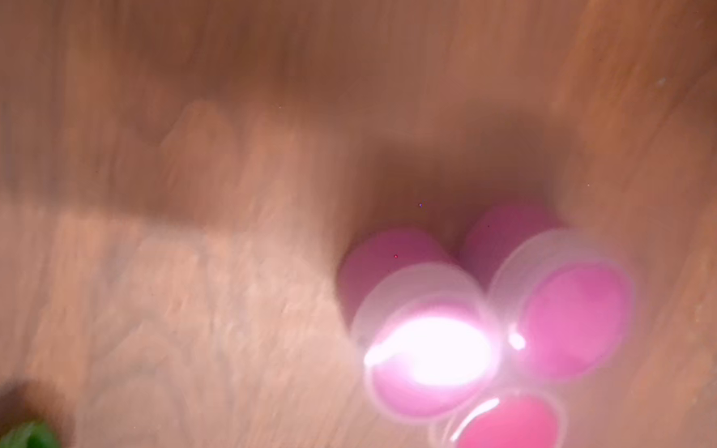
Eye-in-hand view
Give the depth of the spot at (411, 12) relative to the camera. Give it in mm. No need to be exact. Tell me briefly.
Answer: Roughly 123 millimeters.
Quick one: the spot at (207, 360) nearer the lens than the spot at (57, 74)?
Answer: nope
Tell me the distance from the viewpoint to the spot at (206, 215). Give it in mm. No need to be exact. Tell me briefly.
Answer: I'd say 133 millimeters.
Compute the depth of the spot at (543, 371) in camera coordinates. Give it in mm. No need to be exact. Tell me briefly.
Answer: That's 131 millimeters.
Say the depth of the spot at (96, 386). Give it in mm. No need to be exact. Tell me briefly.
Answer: Looks like 145 millimeters.
